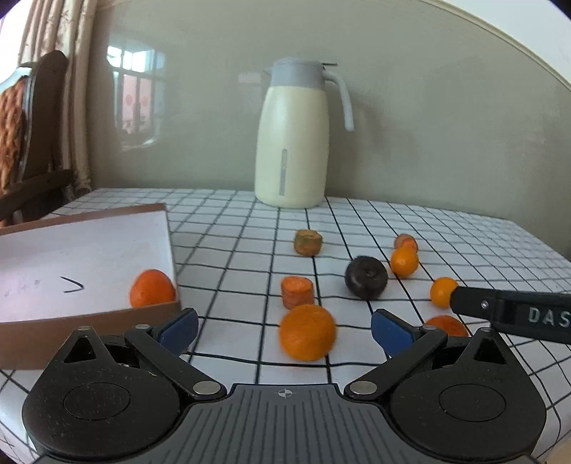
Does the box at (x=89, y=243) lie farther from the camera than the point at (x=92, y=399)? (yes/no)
yes

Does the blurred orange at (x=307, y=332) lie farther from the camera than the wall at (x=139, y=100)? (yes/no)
no

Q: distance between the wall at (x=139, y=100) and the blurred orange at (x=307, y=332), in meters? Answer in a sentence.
The distance of the wall at (x=139, y=100) from the blurred orange at (x=307, y=332) is about 0.641 m.

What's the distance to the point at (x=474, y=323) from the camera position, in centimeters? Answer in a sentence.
The camera sees the point at (x=474, y=323) at a depth of 20.5 cm.

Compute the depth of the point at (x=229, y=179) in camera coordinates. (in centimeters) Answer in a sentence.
Seen from the camera, the point at (x=229, y=179) lies at a depth of 57.9 cm.

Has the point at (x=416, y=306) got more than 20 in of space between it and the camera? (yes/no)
no

